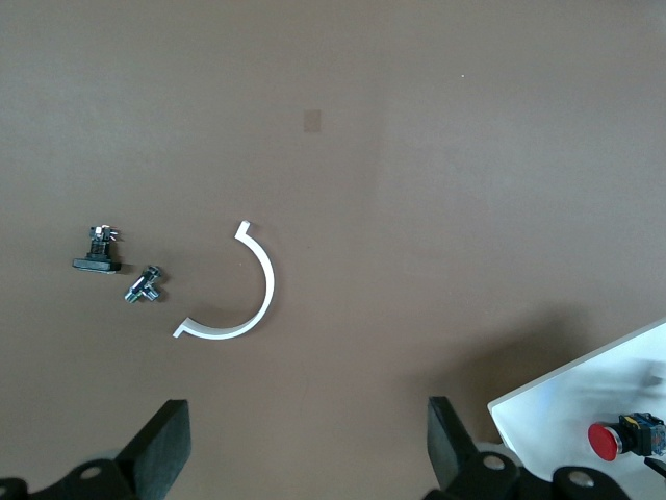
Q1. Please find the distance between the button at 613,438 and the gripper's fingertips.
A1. Approximately 44.7 centimeters.

